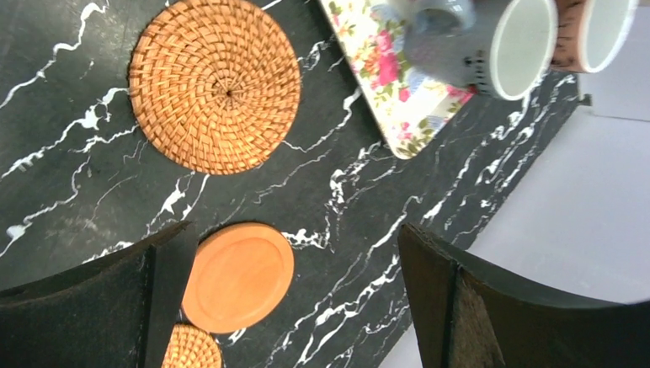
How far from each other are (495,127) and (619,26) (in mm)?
152

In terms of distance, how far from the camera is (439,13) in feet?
0.778

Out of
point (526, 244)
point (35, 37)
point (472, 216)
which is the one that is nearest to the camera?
point (35, 37)

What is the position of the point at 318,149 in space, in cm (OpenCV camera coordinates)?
(-0.5, -2.7, 28.3)

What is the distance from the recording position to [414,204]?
0.378 m

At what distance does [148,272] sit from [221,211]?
0.147 m

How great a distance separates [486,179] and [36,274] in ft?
1.439

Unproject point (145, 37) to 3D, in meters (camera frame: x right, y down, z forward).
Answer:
(-0.095, -0.077, 0.188)

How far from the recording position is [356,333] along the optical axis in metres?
0.388

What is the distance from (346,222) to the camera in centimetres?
32.7

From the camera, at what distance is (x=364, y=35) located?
0.891 feet

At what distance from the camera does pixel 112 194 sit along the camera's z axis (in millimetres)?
205

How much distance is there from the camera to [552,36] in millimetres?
253

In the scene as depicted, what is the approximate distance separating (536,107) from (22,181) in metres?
0.516

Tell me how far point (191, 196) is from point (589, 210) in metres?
0.498

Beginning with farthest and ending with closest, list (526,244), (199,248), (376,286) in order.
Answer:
(526,244) → (376,286) → (199,248)

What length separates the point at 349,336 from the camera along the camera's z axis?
382mm

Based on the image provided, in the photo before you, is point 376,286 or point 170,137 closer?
point 170,137

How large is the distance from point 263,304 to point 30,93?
0.674 ft

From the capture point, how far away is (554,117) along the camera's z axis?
501 millimetres

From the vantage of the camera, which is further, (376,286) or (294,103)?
(376,286)

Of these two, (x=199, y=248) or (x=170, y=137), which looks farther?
(x=199, y=248)

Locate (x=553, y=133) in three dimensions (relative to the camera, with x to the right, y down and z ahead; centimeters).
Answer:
(31.8, -7.0, 51.4)
